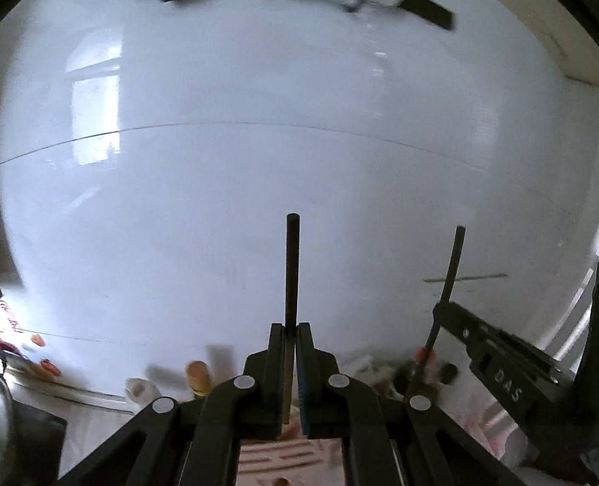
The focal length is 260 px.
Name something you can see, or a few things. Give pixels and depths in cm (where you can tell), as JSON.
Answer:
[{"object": "white wall", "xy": [243, 164], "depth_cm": 24.4}, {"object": "dark chopstick", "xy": [291, 266]}]

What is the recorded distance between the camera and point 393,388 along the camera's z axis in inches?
17.32

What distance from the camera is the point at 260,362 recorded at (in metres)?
0.091

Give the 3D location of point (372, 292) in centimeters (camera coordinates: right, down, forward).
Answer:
(10.7, 7.1, 36.9)

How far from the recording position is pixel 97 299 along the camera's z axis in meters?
0.272

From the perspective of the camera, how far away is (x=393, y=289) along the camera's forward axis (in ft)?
1.237

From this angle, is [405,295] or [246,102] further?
[405,295]

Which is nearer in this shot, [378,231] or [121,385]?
[378,231]

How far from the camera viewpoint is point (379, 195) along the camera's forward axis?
0.294 metres

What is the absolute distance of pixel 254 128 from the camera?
0.752ft

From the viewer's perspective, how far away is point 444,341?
1.363 feet

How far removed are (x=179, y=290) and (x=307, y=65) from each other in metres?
0.290

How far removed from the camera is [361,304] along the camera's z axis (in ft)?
1.238

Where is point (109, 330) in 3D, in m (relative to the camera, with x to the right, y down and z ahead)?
(-0.283, 0.125, 0.300)

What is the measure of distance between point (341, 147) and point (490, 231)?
31.9 centimetres

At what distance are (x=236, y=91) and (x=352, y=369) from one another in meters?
0.440

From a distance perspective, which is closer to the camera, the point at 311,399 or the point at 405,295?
the point at 311,399

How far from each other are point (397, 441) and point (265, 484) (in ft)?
0.894
